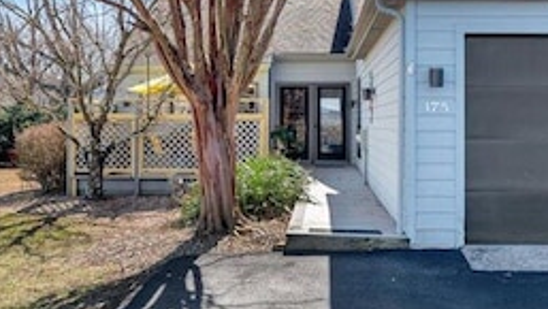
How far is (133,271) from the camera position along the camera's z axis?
21.4 feet

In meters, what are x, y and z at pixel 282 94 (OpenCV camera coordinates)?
(0.26, -1.61, 15.87)

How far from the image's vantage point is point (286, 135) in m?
15.1

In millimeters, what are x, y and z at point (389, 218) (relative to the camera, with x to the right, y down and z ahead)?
(1557, 842, 8034)

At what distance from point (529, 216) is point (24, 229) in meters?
7.02

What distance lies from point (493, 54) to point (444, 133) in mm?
1084

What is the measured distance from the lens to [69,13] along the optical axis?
38.5 ft

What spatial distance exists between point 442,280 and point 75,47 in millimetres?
8739

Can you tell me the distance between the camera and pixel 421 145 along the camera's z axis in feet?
22.1

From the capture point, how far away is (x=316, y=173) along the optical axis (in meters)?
14.0

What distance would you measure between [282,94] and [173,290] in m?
10.6

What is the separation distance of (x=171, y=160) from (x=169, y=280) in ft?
20.5

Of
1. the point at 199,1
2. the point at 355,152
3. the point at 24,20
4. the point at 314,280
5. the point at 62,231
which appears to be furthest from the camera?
the point at 355,152

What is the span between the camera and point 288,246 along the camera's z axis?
6915 mm

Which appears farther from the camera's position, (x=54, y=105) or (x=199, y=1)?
(x=54, y=105)

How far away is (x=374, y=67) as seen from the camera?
1041 centimetres

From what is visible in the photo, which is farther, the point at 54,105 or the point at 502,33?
the point at 54,105

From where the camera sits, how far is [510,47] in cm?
671

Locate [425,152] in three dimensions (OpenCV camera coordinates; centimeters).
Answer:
(173, -3, 674)

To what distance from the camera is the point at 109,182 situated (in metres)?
12.3

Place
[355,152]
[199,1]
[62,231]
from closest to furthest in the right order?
[199,1]
[62,231]
[355,152]

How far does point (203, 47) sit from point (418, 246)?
3.56 metres

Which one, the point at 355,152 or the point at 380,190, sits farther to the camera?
the point at 355,152
